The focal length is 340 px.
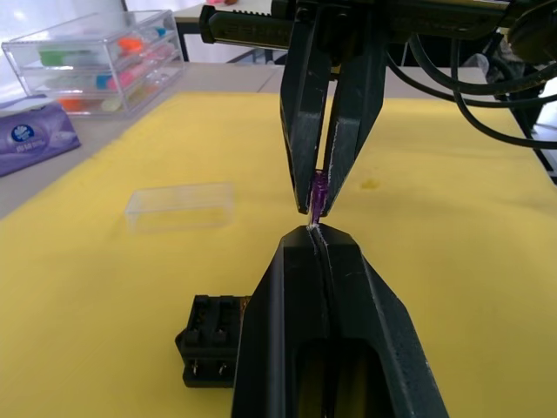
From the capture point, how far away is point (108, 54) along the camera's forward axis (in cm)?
50.8

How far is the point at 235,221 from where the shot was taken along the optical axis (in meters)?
0.305

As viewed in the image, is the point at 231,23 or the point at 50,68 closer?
the point at 231,23

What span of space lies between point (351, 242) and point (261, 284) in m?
0.023

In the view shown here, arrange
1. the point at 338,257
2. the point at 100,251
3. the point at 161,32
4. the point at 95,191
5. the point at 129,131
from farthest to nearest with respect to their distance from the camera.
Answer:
the point at 161,32 → the point at 129,131 → the point at 95,191 → the point at 100,251 → the point at 338,257

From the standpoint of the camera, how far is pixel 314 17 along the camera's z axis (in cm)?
11.8

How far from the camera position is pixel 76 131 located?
20.68 inches

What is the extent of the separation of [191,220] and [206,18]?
20.0cm

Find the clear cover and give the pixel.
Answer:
(181, 206)

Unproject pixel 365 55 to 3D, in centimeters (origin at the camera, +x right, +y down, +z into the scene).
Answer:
(2.9, -5.1, 11.4)

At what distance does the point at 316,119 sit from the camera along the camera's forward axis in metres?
0.103

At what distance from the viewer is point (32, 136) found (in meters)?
0.437

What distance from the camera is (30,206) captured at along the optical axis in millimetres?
349

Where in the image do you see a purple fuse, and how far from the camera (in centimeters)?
(318, 194), 10.1 centimeters

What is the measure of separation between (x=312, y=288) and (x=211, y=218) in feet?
0.831

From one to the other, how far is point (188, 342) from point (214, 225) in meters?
0.131

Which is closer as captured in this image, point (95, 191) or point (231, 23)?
point (231, 23)

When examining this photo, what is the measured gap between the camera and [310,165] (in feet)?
0.336

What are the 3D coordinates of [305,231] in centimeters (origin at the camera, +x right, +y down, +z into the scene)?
(0.7, 0.6, 8.9)
